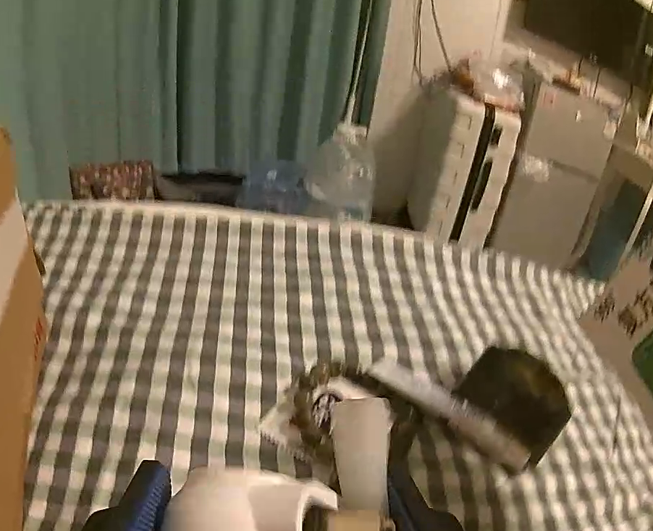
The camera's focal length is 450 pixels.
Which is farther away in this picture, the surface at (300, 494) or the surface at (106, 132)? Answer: the surface at (106, 132)
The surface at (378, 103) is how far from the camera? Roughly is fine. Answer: 1.8 m
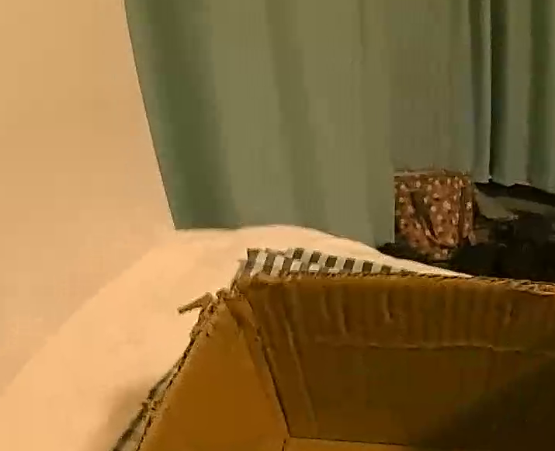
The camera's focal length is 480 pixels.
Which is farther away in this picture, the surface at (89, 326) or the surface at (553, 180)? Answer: the surface at (553, 180)
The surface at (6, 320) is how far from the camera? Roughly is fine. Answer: 0.4 m
